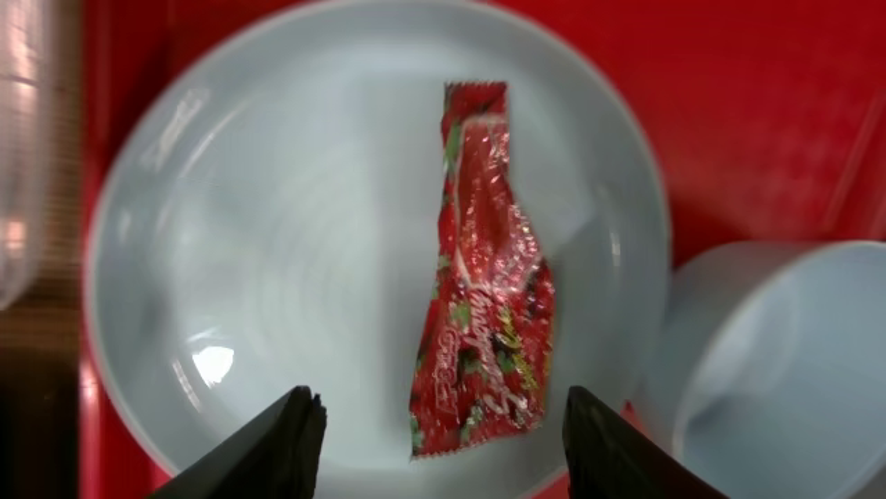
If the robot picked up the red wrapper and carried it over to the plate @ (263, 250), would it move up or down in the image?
Up.
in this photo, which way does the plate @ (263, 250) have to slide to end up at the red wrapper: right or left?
Right.
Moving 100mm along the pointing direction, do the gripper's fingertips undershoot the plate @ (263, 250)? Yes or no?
No.
